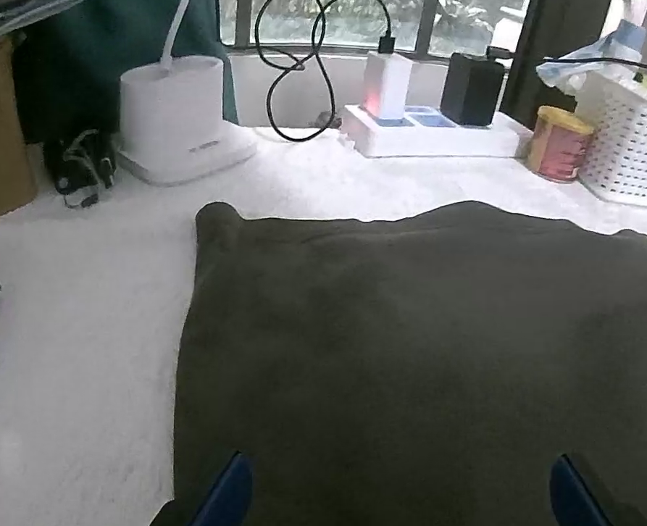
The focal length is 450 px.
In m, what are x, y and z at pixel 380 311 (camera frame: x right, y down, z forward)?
(0.026, 0.022, 0.202)

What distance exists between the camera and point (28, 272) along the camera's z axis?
22.5 cm

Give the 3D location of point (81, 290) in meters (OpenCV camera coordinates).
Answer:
(-0.132, 0.009, 0.216)

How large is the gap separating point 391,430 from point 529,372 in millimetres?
73

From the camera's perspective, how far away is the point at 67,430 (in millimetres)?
152

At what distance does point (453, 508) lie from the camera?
0.127 m

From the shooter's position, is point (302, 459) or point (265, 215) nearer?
point (302, 459)

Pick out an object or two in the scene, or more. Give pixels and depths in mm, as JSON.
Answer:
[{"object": "dark olive garment", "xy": [442, 354], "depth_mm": 183}, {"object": "power strip", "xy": [427, 130], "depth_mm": 367}, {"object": "white tablecloth", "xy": [80, 369], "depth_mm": 177}]

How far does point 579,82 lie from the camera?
359 millimetres

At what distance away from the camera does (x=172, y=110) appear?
0.318 metres

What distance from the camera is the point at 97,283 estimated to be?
221mm

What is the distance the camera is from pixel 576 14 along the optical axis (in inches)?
15.15

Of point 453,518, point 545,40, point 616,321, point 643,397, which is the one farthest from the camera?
point 545,40

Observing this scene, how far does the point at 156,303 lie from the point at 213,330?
4.1 cm

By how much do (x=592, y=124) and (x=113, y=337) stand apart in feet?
1.396

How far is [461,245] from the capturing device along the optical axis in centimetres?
24.3

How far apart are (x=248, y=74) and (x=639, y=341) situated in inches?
66.19

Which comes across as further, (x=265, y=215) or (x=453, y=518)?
(x=265, y=215)
